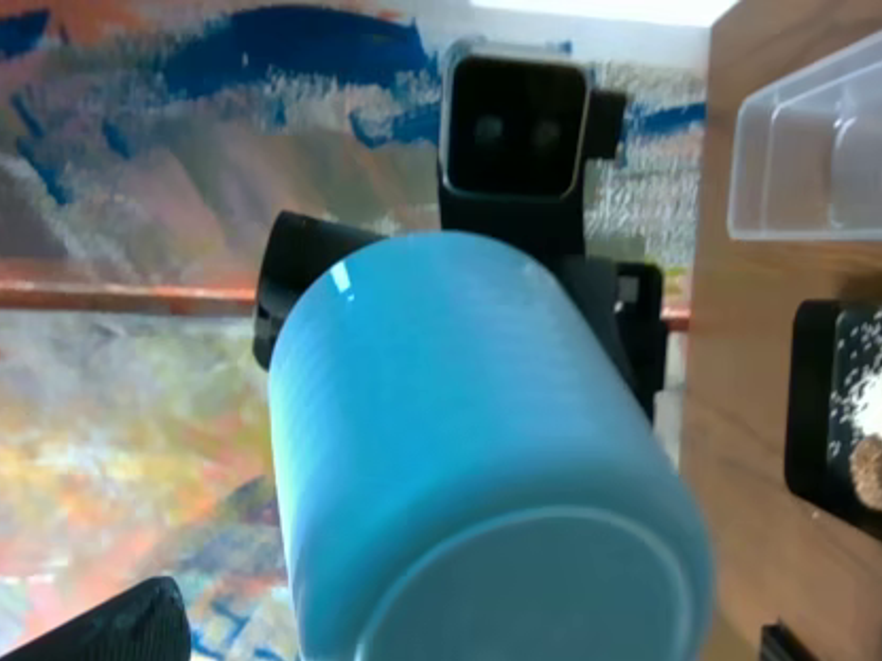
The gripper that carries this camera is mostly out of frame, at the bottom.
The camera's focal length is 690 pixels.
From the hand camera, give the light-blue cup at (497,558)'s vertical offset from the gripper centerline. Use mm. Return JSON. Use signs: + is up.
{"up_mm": 18}
